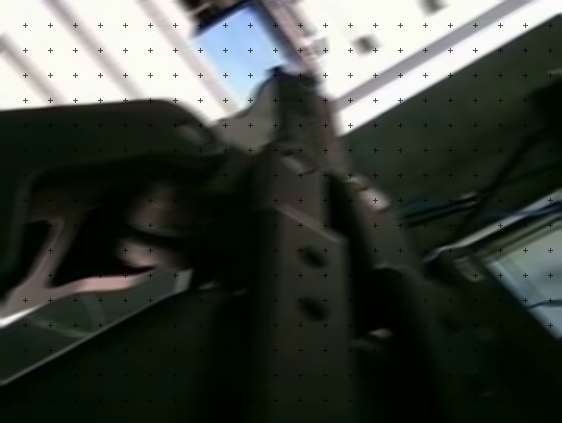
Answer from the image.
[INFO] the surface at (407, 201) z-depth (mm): 1443
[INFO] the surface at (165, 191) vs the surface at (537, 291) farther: surface at (537, 291)
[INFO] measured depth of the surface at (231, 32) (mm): 196
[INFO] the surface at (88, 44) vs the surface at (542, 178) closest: surface at (88, 44)
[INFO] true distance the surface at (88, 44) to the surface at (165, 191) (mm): 280
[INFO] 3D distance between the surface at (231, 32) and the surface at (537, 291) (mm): 1368
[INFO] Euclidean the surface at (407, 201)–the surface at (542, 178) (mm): 261
